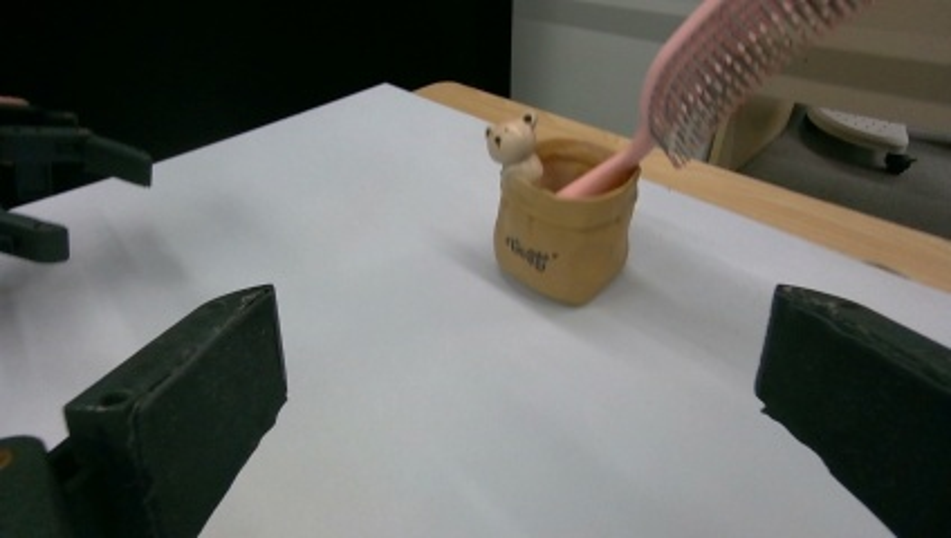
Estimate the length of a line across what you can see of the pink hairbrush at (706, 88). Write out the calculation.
True span ≈ 4.3 cm
Opposite edges: (667, 43), (728, 114)
Apparent span = √((728 − 667)² + (114 − 43)²) = 94 px
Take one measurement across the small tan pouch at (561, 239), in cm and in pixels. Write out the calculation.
True span ≈ 9.8 cm
Opposite edges: (552, 296), (577, 141)
Apparent span = √((577 − 552)² + (296 − 141)²) = 157 px
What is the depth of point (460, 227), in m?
0.370
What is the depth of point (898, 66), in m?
1.049
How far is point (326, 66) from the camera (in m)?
1.369
